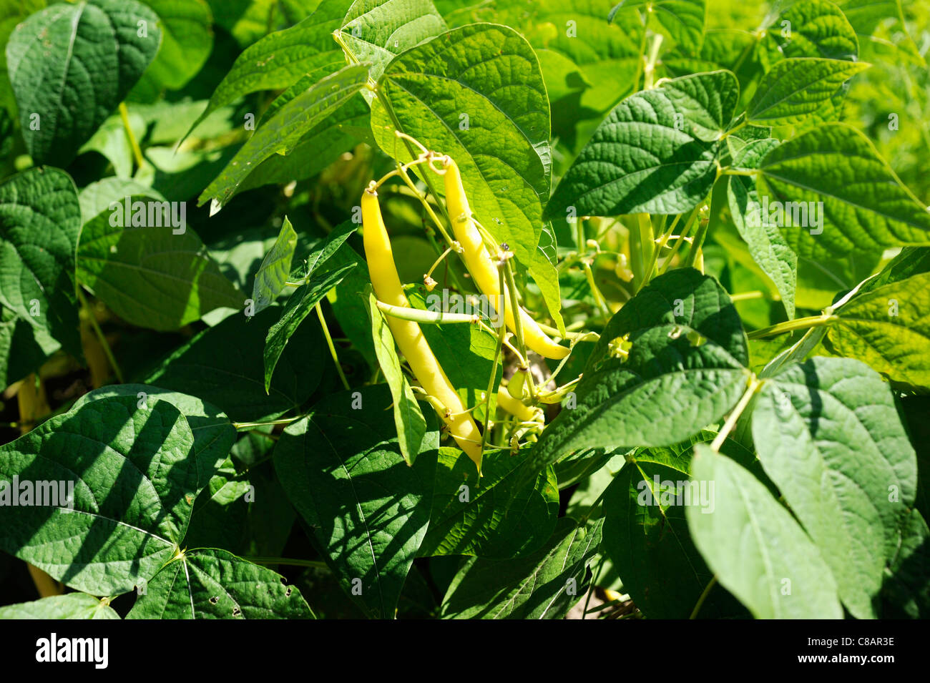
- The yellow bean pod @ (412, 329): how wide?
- 1.1 cm
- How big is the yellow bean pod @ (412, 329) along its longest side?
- 12.7 cm
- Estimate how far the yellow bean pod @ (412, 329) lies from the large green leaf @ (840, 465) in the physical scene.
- 17.3 cm
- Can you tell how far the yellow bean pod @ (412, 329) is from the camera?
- 36.3 cm
